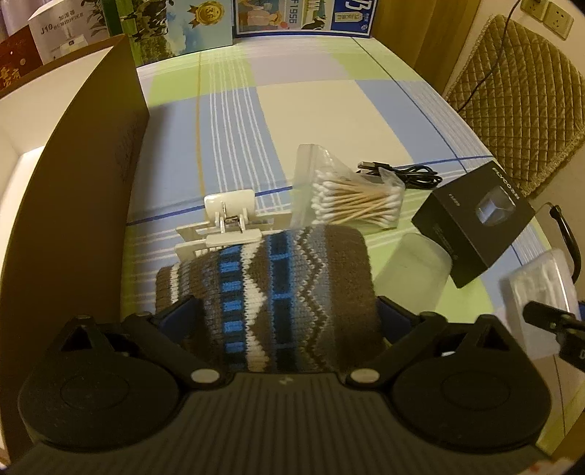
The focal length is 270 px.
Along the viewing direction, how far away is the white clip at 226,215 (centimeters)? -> ~17.6cm.
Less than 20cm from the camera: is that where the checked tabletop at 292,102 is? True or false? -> False.
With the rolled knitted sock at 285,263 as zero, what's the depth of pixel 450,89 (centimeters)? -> ~51.8cm.
